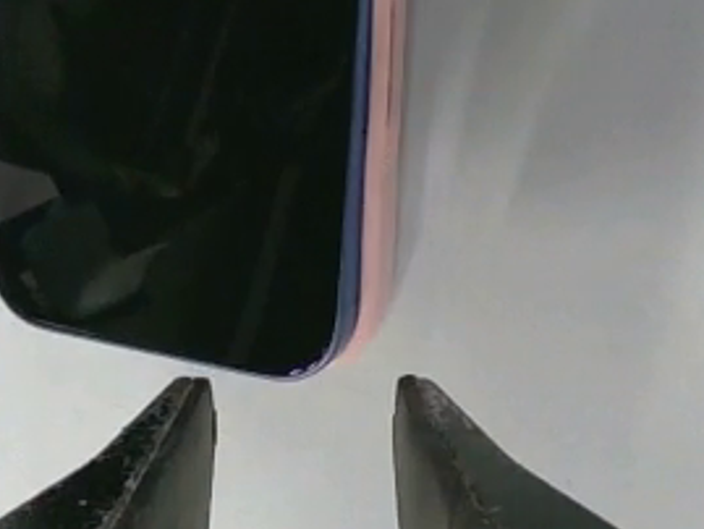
[request] I need the actual distance from the surface at x=427, y=394 to the surface at x=393, y=19, not the on-screen one. Give it in cm. Round it. Answer in JSON.
[reply] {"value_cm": 6}
[request] Distance from the surface at x=265, y=352 to the surface at x=595, y=415 in cm? Round it. Answer in JSON.
[reply] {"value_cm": 6}
[request] From where the camera sits, does the surface at x=331, y=462 lie nearer than the surface at x=393, y=19? Answer in JSON.
[reply] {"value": false}
[request] What distance separates the surface at x=577, y=454 from the camera in cm? Round it. Answer in JSON.
[reply] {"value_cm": 18}
[request] Which is farther from the spot the photo was taken from, the surface at x=427, y=394 or the surface at x=265, y=352? Answer in JSON.
[reply] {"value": "surface at x=265, y=352"}
[request] How far back from the lens is the surface at x=362, y=234 in cm? Round it. Answer in JSON.
[reply] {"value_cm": 17}
[request] Guess how far the surface at x=595, y=415 is from the lens. Give it in cm. Round it. Answer in JSON.
[reply] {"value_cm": 18}
